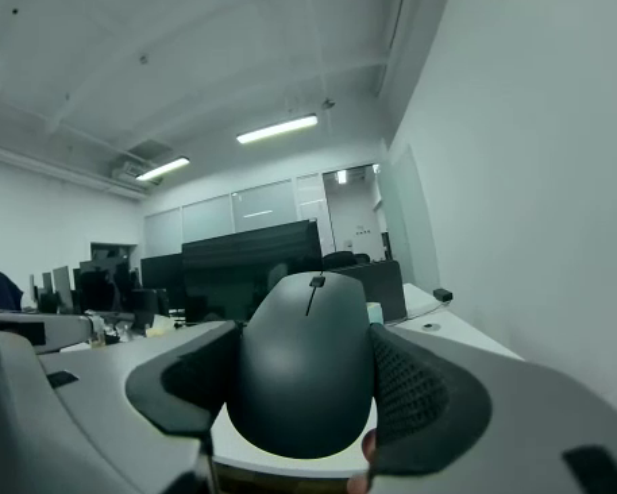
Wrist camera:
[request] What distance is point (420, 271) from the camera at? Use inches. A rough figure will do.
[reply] About 102 in.
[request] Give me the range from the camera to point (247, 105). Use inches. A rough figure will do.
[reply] About 127 in.
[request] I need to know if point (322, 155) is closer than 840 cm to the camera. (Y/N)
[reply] Y.
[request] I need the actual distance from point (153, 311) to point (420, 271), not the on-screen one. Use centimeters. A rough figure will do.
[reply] About 289 cm.
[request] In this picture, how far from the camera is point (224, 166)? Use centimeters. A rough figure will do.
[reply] About 391 cm.
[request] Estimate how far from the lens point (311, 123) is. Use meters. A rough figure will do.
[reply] About 2.79 m.
